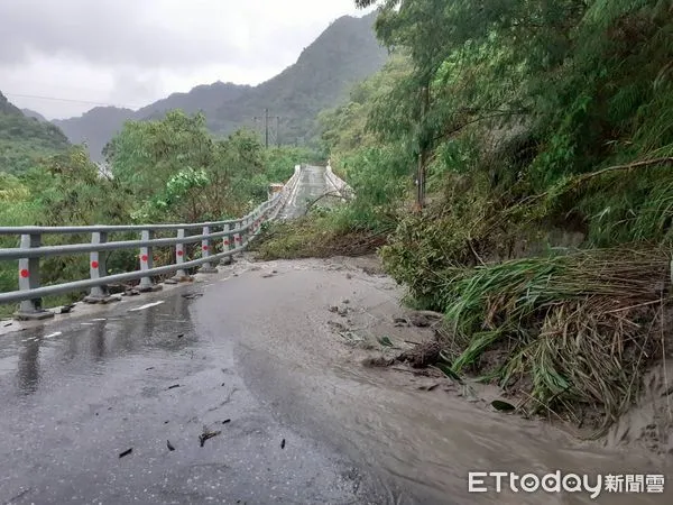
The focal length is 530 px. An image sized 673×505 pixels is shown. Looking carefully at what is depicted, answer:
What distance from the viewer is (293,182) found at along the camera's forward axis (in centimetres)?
4784

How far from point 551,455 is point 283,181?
62.2 meters

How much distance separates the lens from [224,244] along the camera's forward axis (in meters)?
14.1

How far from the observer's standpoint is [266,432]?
330cm

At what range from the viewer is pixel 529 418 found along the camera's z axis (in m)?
3.68

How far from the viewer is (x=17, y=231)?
571cm

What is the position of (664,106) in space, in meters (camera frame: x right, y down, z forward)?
(3.00, -1.34, 4.88)

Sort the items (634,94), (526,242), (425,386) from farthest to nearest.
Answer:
(526,242)
(634,94)
(425,386)

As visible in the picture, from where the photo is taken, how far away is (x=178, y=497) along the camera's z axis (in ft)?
8.41

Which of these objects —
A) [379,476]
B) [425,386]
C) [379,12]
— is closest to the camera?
[379,476]

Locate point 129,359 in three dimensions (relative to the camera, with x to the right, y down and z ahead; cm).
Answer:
(-184, 95, 473)

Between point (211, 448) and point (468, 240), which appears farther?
point (468, 240)

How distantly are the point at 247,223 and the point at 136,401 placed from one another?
1401 cm

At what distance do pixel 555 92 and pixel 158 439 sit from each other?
211 inches

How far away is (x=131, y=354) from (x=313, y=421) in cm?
223

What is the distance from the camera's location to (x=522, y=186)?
6777 mm

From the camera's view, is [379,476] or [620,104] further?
[620,104]

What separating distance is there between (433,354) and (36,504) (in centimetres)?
339

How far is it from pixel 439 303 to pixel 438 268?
0.43 meters

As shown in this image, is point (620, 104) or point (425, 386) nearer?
point (425, 386)

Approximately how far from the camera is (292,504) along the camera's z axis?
2561mm

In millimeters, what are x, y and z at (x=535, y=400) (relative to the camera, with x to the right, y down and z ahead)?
(1395, 1033, 3732)

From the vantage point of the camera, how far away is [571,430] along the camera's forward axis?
11.4 ft
